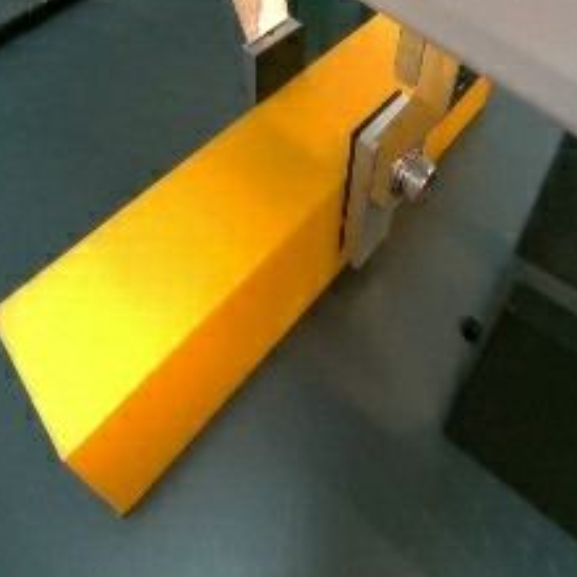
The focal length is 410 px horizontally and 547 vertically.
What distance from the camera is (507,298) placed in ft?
0.274

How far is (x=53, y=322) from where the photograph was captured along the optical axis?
92 mm

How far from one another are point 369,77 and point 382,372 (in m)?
0.075

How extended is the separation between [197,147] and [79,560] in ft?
0.403

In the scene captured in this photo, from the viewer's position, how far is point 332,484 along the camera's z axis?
114 mm

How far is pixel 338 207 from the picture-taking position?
0.121 meters

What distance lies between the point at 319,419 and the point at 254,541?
1.24 inches

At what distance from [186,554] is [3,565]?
47mm

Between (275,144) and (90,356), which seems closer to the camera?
(90,356)

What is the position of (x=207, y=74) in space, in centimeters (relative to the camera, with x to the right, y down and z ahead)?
(-4.2, -8.4, 21.2)

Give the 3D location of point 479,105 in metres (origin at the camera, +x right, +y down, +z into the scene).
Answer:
(0.089, -0.064, 0.189)

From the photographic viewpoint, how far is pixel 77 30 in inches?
9.35

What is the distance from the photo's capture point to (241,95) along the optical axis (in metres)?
0.203

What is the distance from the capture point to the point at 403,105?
106 millimetres

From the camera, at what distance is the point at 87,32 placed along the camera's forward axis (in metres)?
0.235

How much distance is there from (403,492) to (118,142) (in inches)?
6.36

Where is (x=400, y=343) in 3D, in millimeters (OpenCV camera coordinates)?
(37, 13, 135)

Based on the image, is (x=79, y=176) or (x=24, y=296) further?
(x=79, y=176)

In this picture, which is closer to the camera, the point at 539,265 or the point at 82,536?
the point at 82,536

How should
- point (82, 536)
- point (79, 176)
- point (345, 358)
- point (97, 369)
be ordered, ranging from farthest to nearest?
point (79, 176) → point (345, 358) → point (82, 536) → point (97, 369)

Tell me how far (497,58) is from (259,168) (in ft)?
0.245

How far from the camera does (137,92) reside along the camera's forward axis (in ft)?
0.675

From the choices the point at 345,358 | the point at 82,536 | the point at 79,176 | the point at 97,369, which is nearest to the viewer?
the point at 97,369
